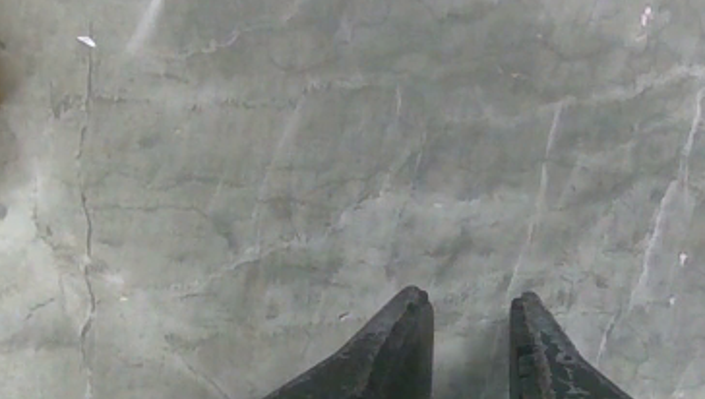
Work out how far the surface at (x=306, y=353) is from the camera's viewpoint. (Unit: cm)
14.9cm.
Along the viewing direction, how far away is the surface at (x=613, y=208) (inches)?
6.4in.
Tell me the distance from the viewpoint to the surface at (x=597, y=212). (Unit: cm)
16.2cm.
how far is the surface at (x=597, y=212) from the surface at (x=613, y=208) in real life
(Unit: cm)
0.4cm.
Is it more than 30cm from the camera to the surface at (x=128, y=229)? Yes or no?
No.
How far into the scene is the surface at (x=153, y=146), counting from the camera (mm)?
140mm.
